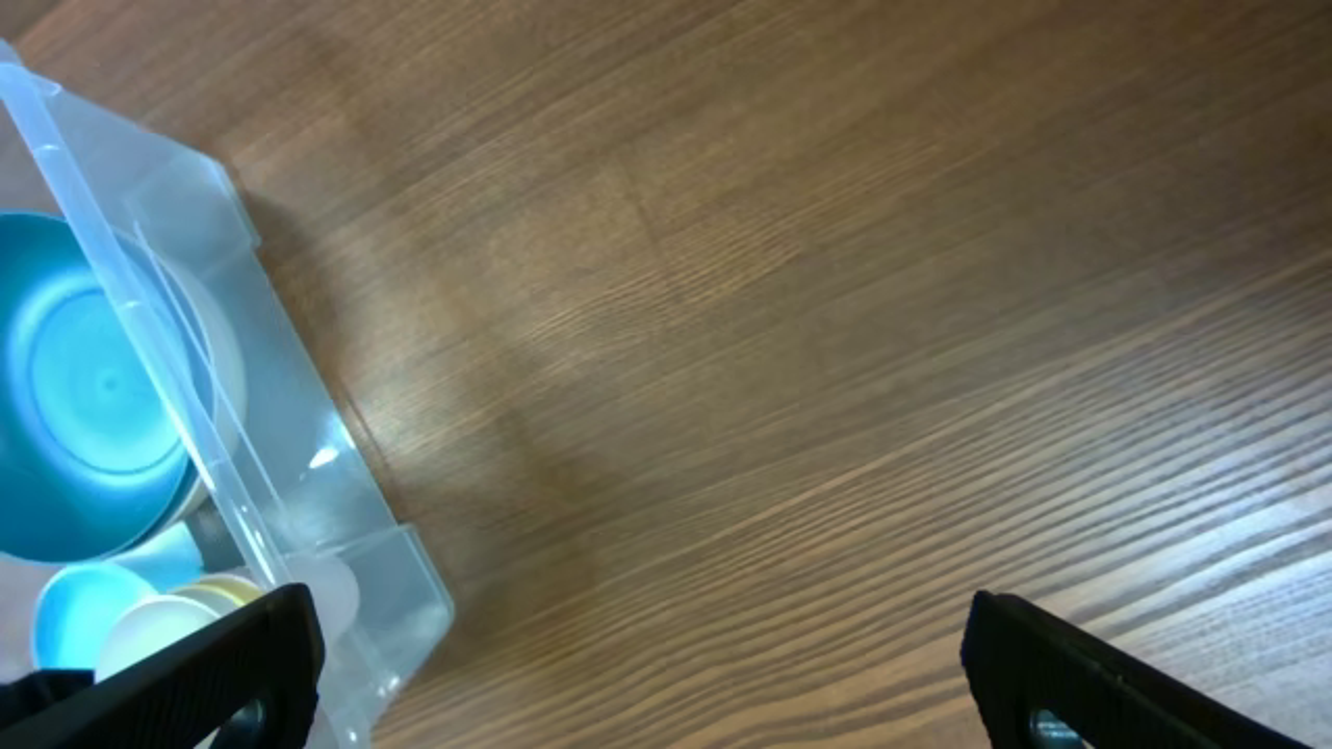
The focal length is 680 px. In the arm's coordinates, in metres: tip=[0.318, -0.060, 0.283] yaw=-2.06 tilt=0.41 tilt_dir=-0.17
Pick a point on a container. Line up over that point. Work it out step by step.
Container: pixel (140, 194)
Going straight down, the gripper lands at: (731, 413)
Offset right in the image: about -0.303 m
Offset up in the image: about 0.114 m
Image right, in the arm's axes = (cos(yaw), sin(yaw)) = (cos(-2.06), sin(-2.06)) = (-0.470, -0.883)
Image up, in the arm's axes = (-sin(yaw), cos(yaw)) = (0.883, -0.470)
Move = offset right * image right + offset up * image up = -0.303 * (-0.470, -0.883) + 0.114 * (0.883, -0.470) = (0.243, 0.214) m
Target = tip + move = (0.318, -0.060) + (0.243, 0.214) = (0.561, 0.154) m
Distance to move = sqrt(0.243^2 + 0.214^2) = 0.324 m
Lined up before moving (within 0.02 m)? 0.324 >= 0.02, so no
